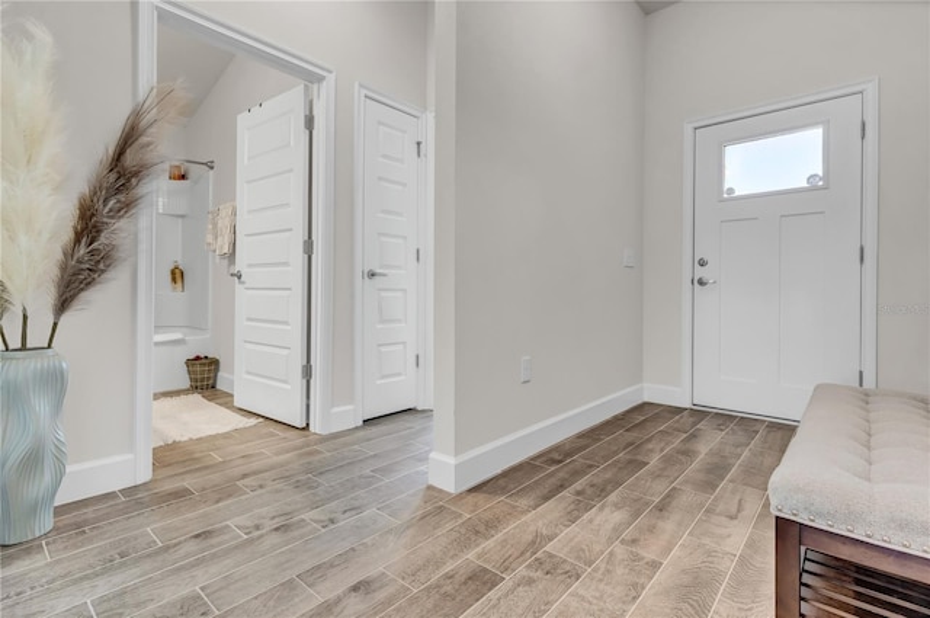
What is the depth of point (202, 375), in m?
3.855
